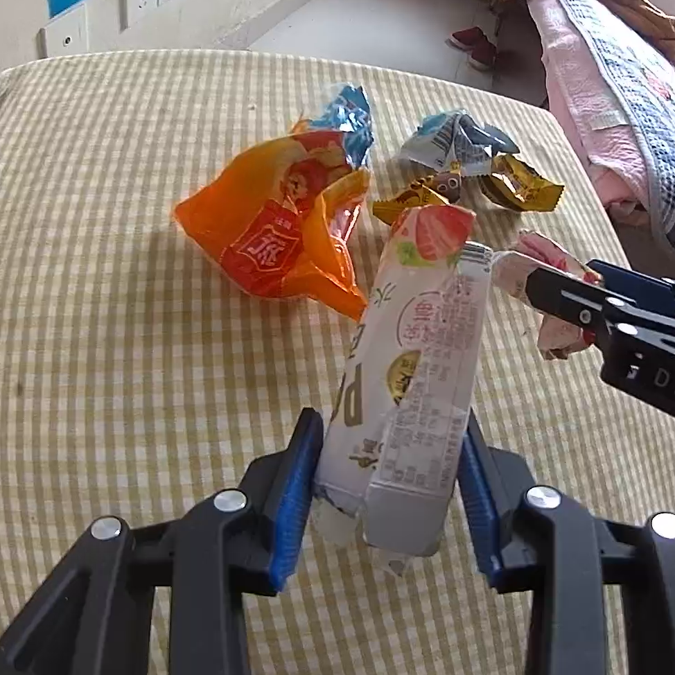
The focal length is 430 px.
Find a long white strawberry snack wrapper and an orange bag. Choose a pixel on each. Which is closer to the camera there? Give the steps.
Long white strawberry snack wrapper: pixel (389, 459), depth ≈ 9.5 cm
Orange bag: pixel (277, 215), depth ≈ 20.1 cm
Comparison: 9.5 < 20.1
Answer: long white strawberry snack wrapper
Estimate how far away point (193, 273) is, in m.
0.208
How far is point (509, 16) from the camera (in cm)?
156.4
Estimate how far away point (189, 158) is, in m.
0.237
